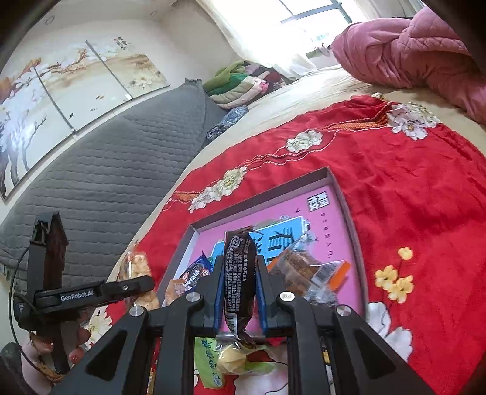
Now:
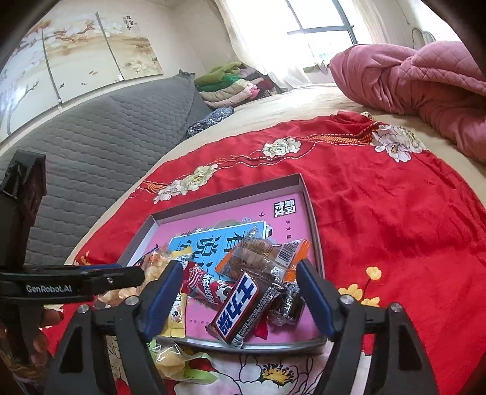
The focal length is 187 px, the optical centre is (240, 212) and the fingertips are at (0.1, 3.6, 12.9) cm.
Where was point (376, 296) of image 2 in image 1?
[409, 274]
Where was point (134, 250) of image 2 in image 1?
[179, 260]
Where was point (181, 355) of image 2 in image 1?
[241, 350]
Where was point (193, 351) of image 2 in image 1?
[252, 345]
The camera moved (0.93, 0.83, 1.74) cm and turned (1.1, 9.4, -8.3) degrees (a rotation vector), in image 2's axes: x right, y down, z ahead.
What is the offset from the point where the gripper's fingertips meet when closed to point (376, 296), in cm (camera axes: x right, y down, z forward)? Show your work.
Same point in image 1: (409, 274)
Lens distortion: too large to triangulate
Depth by eye ~ 11.6 cm
Right of the camera ~ 11.5 cm
Down from the camera ~ 7.1 cm
Offset = (right, down, depth) - fingertips = (11.5, 7.1, 11.6) - (0.1, 3.6, 12.9) = (11.4, 3.5, -1.3) cm
Between the fingers? no
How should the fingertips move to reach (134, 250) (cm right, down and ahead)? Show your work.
Same point in image 1: (179, 260)
Lens distortion: too large to triangulate
Depth by eye ~ 29.8 cm
Right of the camera ~ -19.5 cm
Down from the camera ~ 7.0 cm
Offset = (right, down, depth) - fingertips = (-19.5, 7.0, 29.8) - (0.1, 3.6, 12.9) = (-19.6, 3.4, 16.9) cm
Between the fingers? no
